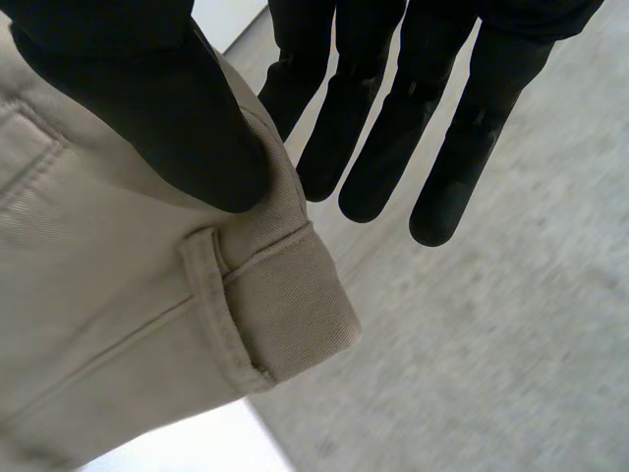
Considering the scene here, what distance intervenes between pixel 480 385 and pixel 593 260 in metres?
0.251

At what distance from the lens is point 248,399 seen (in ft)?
2.330

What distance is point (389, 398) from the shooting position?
62.6 centimetres

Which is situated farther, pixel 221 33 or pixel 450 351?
pixel 221 33

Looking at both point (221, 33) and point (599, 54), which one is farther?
point (221, 33)

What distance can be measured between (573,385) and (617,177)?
0.316m

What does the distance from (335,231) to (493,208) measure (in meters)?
0.272

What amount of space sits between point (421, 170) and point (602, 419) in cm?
44.9

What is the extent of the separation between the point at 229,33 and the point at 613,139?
0.774 m

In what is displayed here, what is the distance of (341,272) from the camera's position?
70.4 cm

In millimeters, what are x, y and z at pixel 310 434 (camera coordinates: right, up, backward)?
(-2, -344, -658)

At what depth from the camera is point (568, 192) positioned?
1.963ft

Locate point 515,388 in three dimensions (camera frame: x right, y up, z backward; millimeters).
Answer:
(302, -230, -567)

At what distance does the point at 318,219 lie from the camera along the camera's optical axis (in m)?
0.744

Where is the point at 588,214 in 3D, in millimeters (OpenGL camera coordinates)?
(421, 27, -582)

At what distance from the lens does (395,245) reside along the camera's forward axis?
678 mm

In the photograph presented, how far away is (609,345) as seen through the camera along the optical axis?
0.538 m

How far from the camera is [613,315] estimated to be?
1.785ft

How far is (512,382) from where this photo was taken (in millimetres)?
570

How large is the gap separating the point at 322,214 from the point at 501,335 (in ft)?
1.193
